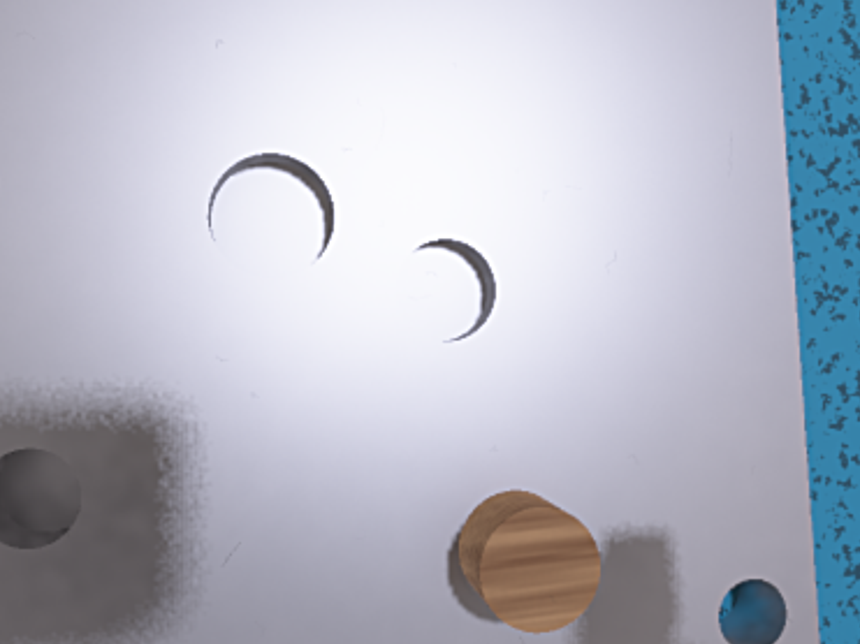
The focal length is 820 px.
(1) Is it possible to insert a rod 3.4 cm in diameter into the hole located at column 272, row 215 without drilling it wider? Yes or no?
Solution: no
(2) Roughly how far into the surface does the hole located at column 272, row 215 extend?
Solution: 0.7 cm
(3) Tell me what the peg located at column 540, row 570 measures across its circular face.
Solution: 1.9 cm
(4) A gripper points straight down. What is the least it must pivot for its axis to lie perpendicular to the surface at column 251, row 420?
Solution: 0 deg
